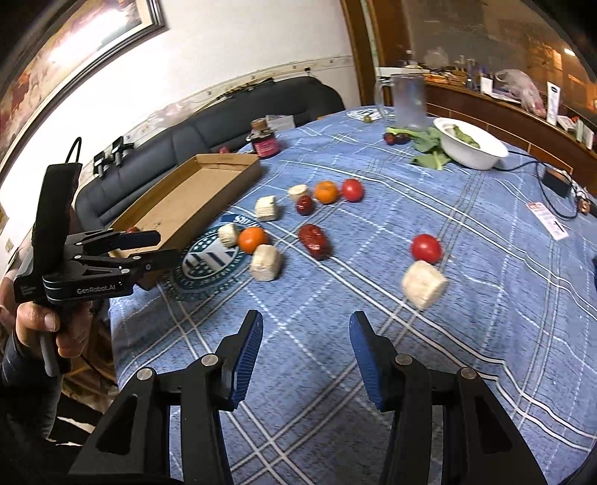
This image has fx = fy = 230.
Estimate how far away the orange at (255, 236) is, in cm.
26.8
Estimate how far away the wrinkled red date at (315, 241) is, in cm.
25.3
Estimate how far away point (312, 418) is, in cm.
13.7
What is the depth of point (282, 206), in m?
0.325
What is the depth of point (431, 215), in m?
0.248
